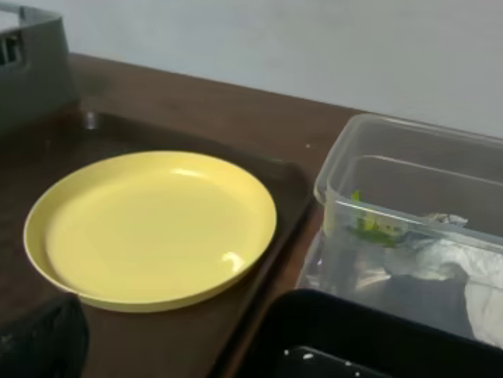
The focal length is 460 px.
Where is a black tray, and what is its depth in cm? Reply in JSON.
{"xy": [370, 349], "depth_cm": 27.0}
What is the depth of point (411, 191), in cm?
36.0
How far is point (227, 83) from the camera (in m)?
0.653
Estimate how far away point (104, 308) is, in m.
0.296
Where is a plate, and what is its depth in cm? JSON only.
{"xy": [151, 228], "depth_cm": 36.3}
